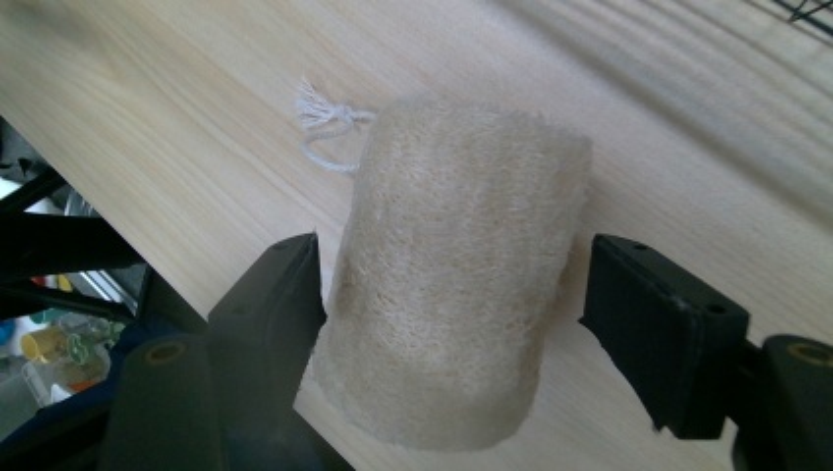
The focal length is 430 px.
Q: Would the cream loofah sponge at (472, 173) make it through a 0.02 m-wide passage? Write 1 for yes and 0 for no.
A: 0
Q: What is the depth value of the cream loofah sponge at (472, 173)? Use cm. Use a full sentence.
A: The camera sees the cream loofah sponge at (472, 173) at a depth of 9.0 cm.
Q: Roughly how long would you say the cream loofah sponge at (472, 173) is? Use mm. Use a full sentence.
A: Taking its longest dimension, the cream loofah sponge at (472, 173) measures about 76 mm.
